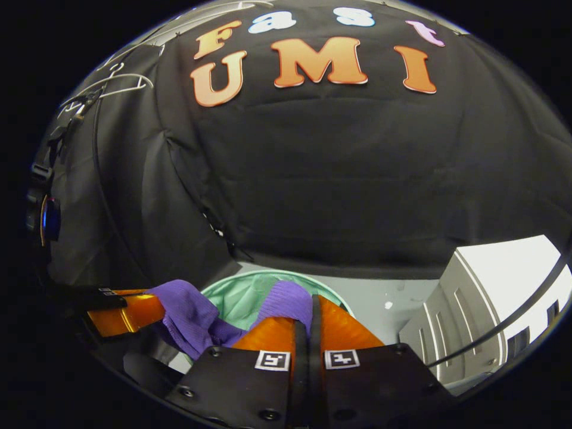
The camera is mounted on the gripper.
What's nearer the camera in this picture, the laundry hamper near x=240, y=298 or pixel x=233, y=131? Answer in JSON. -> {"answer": "laundry hamper near x=240, y=298"}
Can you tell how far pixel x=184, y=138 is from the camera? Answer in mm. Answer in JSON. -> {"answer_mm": 868}
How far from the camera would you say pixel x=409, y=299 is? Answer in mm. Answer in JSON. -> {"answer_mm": 758}
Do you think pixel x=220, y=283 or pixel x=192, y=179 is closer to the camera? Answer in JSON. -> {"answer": "pixel x=220, y=283"}
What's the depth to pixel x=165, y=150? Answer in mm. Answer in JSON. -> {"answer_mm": 861}
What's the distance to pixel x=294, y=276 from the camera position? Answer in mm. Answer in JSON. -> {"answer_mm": 466}
